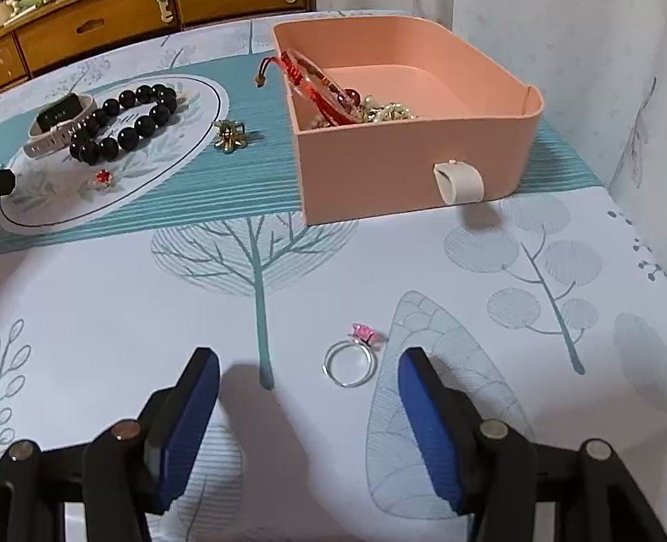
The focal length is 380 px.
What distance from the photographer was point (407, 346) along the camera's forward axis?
0.440 ft

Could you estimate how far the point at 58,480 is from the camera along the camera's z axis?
5.7 cm

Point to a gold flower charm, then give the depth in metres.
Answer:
[230,136], 0.207 metres

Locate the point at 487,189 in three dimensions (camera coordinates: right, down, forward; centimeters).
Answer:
(7.7, -3.9, 17.4)

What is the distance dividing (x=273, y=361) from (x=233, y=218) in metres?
0.08

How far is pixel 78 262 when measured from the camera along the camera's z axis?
0.16m

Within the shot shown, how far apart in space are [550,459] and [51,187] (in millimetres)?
288

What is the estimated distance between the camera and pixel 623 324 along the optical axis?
5.25 inches

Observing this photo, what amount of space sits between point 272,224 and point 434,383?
10.6cm

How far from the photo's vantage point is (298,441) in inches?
4.47

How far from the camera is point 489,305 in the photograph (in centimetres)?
14.4

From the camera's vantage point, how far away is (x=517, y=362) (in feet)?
0.42

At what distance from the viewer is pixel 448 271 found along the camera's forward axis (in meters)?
0.15

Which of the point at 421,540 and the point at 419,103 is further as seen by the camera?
the point at 419,103

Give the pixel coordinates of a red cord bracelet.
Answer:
(309, 81)

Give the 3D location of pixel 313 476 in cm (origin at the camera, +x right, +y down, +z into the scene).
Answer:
(-0.5, 6.4, 10.6)

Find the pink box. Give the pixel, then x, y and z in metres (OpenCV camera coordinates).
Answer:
(407, 164), at (0.031, -0.044, 0.153)

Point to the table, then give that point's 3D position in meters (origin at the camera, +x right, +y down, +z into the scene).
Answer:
(121, 325), at (-0.087, 0.023, 0.138)

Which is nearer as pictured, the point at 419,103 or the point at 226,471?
the point at 226,471

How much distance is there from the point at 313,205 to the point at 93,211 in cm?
12.9

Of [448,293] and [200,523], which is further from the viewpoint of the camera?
[448,293]

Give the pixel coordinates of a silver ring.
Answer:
[349,362]
